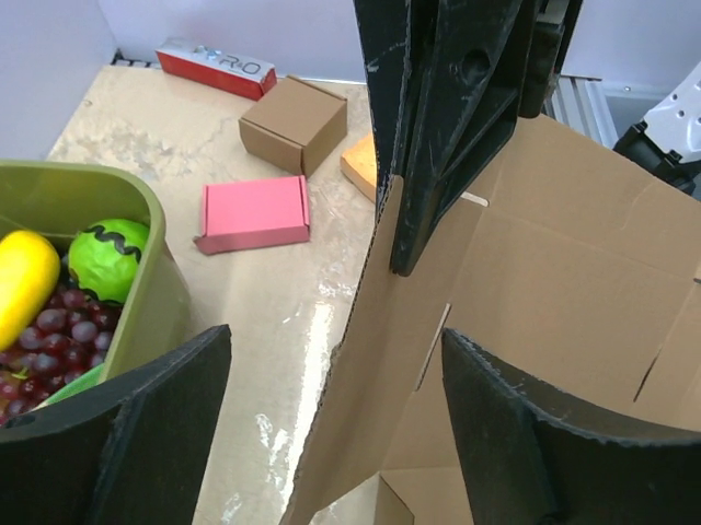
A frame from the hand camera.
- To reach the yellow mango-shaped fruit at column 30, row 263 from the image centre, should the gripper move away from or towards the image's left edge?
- Towards
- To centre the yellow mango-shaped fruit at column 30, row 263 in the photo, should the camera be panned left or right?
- Left
